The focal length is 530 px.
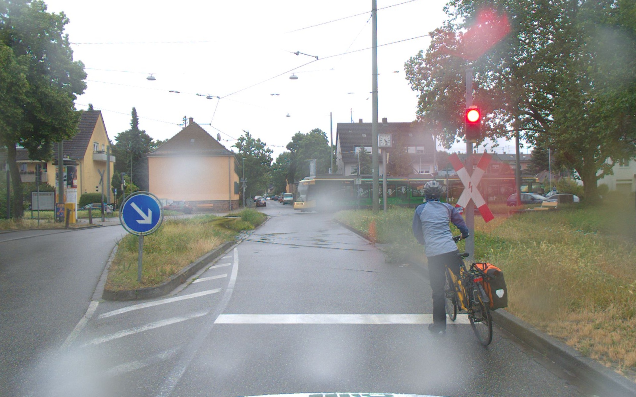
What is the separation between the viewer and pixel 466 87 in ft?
111

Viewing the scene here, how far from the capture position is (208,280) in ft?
30.3

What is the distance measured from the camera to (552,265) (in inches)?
289

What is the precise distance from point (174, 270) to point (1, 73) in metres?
16.7

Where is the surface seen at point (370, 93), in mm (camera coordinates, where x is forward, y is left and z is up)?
(26135, -2323, 4739)

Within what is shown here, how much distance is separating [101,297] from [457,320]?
5.55m

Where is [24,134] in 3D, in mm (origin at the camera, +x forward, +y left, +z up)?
(30026, 16775, 3265)

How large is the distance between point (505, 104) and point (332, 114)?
3563 centimetres

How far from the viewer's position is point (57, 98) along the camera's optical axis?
90.4ft

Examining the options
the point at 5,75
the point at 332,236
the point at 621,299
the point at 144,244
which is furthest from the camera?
the point at 5,75

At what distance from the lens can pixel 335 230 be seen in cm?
2379

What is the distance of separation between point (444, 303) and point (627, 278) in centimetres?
231

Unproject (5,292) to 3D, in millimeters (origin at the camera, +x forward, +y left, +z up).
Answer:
(9106, 5414, -1583)

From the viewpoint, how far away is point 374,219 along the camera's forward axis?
23.1m

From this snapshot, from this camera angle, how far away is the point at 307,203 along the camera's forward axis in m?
48.5

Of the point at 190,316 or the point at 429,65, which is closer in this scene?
the point at 190,316

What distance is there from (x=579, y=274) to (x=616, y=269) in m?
0.97

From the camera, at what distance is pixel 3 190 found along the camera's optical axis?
36796mm

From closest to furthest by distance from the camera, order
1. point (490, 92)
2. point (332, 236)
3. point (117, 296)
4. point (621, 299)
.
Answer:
point (621, 299) < point (117, 296) < point (332, 236) < point (490, 92)

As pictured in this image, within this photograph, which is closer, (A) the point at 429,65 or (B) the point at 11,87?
(A) the point at 429,65

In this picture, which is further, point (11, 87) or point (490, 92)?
point (490, 92)

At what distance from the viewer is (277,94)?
78.7 feet

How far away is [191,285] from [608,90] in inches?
844
